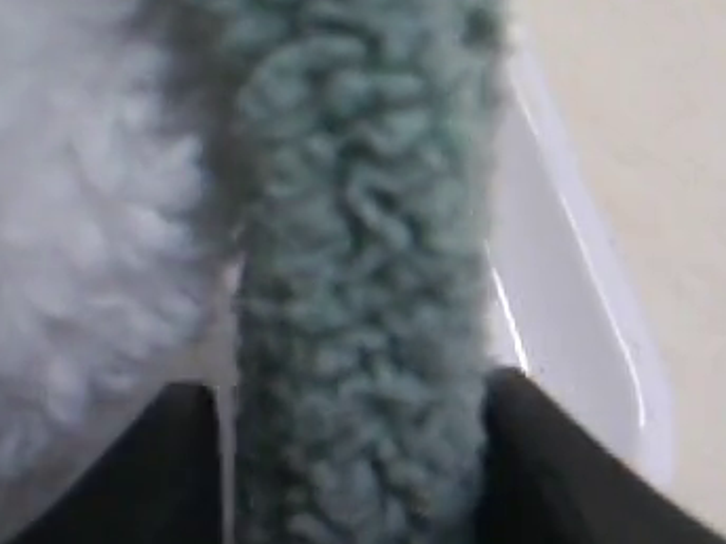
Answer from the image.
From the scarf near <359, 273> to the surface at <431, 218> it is 0.9 cm.
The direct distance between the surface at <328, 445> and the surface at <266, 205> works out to 2.4 cm.
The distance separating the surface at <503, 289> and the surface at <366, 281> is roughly 8.2 cm.
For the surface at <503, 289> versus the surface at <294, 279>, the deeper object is the surface at <503, 289>.
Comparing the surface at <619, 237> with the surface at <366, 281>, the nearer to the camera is the surface at <366, 281>.
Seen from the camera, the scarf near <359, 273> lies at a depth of 10.1 cm.
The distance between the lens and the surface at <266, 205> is 10.2 cm.
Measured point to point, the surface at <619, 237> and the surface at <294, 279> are 10.6 cm apart.
